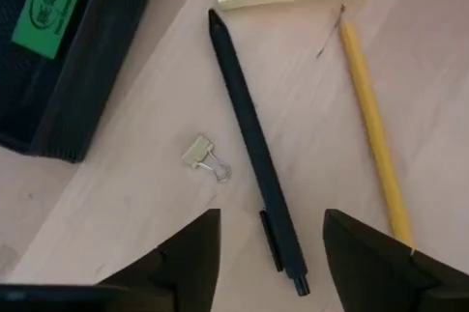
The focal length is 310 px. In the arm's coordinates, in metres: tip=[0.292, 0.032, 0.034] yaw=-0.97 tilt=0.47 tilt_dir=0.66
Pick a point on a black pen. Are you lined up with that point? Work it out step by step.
Black pen: pixel (255, 151)
Where the gripper would land: (259, 219)
Error right in the image ≈ -0.001 m
Error up in the image ≈ 0.032 m
Image right, in the arm's axes = (cos(yaw), sin(yaw)) = (cos(-0.97), sin(-0.97)) = (0.565, -0.825)
Image up, in the arm's axes = (-sin(yaw), cos(yaw)) = (0.825, 0.565)
Move = error right × image right + error up × image up = -0.001 × (0.565, -0.825) + 0.032 × (0.825, 0.565) = (0.026, 0.019) m
Target = tip + move = (0.292, 0.032) + (0.026, 0.019) = (0.318, 0.051) m
Length of the move = √(0.026² + 0.019²) = 0.032 m
Lined up (within 0.02 m)? 0.032 ≥ 0.02, so no
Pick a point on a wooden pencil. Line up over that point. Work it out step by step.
Wooden pencil: pixel (372, 127)
Where the gripper would land: (259, 219)
Error right in the image ≈ 0.055 m
Error up in the image ≈ 0.043 m
Image right, in the arm's axes = (cos(yaw), sin(yaw)) = (cos(-0.97), sin(-0.97)) = (0.565, -0.825)
Image up, in the arm's axes = (-sin(yaw), cos(yaw)) = (0.825, 0.565)
Move = error right × image right + error up × image up = 0.055 × (0.565, -0.825) + 0.043 × (0.825, 0.565) = (0.067, -0.021) m
Target = tip + move = (0.292, 0.032) + (0.067, -0.021) = (0.359, 0.011) m
Length of the move = √(0.067² + (-0.021)²) = 0.070 m
Lined up already (within 0.02 m)? 0.070 ≥ 0.02, so no
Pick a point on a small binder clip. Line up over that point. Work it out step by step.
Small binder clip: pixel (204, 157)
Where the gripper would land: (259, 219)
Error right in the image ≈ -0.027 m
Error up in the image ≈ 0.030 m
Image right, in the arm's axes = (cos(yaw), sin(yaw)) = (cos(-0.97), sin(-0.97)) = (0.565, -0.825)
Image up, in the arm's axes = (-sin(yaw), cos(yaw)) = (0.825, 0.565)
Move = error right × image right + error up × image up = -0.027 × (0.565, -0.825) + 0.030 × (0.825, 0.565) = (0.009, 0.039) m
Target = tip + move = (0.292, 0.032) + (0.009, 0.039) = (0.301, 0.071) m
Length of the move = √(0.009² + 0.039²) = 0.040 m
Lined up already (within 0.02 m)? 0.040 ≥ 0.02, so no
